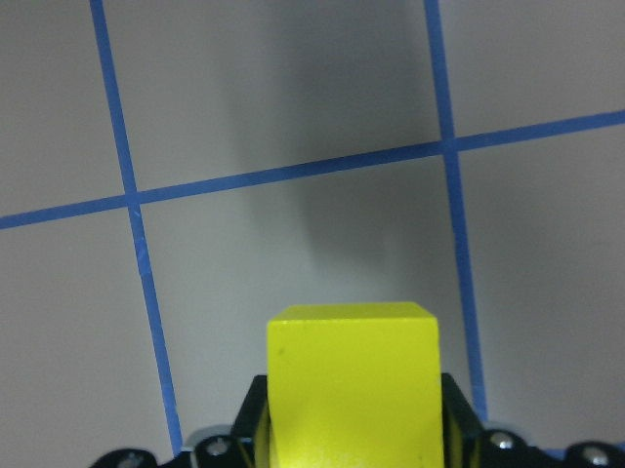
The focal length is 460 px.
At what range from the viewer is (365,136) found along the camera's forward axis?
0.33 metres

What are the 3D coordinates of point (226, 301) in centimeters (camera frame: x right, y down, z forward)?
(-7.4, 5.4, 35.8)

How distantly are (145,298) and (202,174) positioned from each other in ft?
0.36

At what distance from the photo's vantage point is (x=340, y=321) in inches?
5.62

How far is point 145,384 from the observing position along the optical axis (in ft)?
1.23

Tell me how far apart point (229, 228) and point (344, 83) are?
13.8 centimetres

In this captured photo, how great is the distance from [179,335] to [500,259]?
255 mm

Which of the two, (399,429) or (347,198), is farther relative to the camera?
(347,198)

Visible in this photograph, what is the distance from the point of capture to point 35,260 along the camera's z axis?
369mm

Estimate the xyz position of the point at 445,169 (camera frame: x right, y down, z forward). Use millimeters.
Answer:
(90, -47, 330)

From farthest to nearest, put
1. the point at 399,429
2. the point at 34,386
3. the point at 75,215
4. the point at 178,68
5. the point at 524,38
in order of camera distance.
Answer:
the point at 34,386 > the point at 75,215 > the point at 178,68 > the point at 524,38 > the point at 399,429

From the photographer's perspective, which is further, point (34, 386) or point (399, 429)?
point (34, 386)

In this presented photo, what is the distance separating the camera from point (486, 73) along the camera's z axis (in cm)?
31.9

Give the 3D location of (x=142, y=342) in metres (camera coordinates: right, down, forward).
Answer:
(-0.145, 0.089, 0.370)

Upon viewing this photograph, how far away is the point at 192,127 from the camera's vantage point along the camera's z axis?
34.3 centimetres

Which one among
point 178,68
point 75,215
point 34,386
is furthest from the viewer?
point 34,386

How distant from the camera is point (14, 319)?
379 millimetres

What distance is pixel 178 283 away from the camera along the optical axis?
1.181 ft

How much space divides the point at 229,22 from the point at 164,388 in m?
0.29

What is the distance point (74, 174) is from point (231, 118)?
13.3cm

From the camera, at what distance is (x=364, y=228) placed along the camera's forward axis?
1.118 ft

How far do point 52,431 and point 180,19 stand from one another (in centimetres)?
35.5
